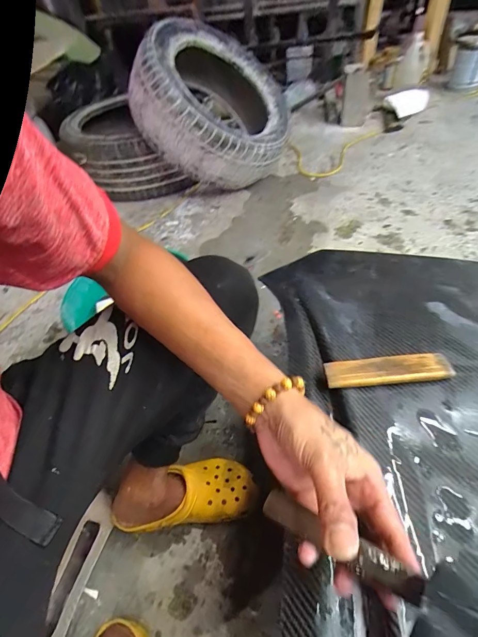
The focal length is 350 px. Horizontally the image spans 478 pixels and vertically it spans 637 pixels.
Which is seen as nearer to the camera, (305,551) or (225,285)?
(305,551)

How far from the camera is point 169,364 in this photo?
432 millimetres

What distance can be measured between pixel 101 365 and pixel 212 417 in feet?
1.41

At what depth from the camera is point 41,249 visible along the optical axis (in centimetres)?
27.6

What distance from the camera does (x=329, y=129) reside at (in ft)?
5.49

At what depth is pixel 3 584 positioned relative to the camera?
13.09 inches

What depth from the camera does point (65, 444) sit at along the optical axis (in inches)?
15.59

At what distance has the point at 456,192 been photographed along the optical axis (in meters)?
1.24

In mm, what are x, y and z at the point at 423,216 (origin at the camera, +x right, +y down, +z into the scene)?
(626, -347, 1186)

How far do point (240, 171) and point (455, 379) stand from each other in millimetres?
1045

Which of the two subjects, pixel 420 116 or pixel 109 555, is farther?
pixel 420 116

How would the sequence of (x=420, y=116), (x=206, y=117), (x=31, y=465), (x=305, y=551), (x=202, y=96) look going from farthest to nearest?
(x=420, y=116) > (x=202, y=96) > (x=206, y=117) > (x=31, y=465) > (x=305, y=551)

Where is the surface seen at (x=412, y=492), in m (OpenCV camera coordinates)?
(0.177, 0.177, 0.355)

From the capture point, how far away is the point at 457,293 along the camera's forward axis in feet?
1.75

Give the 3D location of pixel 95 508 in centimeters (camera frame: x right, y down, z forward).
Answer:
(-23.5, 31.3, 57.2)

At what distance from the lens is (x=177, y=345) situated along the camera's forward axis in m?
0.35

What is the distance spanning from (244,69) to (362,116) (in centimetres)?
72.7

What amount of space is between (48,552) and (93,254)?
12.19 inches

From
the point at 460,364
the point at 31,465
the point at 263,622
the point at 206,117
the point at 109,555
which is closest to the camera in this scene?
the point at 31,465

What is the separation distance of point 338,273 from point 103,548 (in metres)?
0.64

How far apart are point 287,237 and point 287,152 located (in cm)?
56.2

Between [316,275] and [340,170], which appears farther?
[340,170]

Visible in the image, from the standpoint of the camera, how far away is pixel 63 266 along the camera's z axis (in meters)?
0.29
